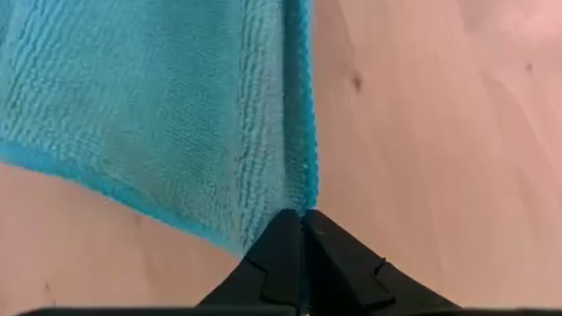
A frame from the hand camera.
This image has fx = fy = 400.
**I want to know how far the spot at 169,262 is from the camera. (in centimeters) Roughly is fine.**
13

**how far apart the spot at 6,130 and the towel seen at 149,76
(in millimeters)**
48

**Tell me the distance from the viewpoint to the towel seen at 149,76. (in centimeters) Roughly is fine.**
13

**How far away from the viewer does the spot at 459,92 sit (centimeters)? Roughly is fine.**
15

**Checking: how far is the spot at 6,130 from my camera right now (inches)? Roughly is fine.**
5

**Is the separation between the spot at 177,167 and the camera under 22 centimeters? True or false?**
true

